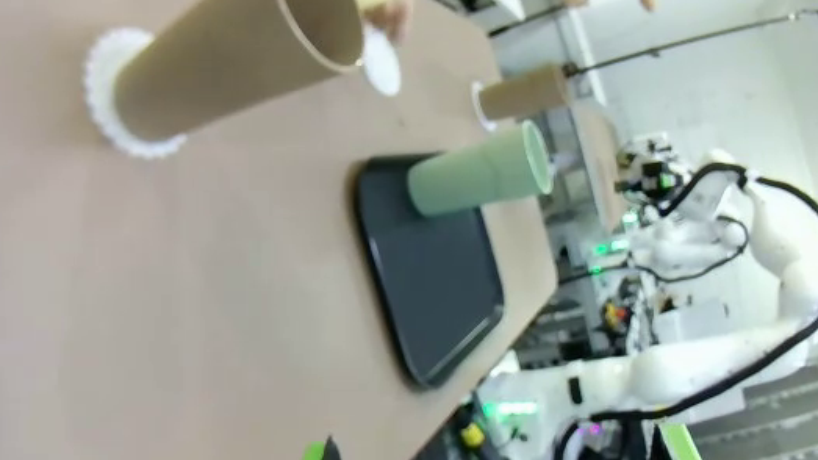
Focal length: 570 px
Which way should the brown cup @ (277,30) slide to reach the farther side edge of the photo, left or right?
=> right
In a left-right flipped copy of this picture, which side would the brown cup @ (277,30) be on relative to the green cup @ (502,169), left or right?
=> right
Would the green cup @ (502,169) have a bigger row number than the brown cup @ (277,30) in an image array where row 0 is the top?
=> yes
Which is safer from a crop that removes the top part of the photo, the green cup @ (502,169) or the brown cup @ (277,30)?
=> the green cup
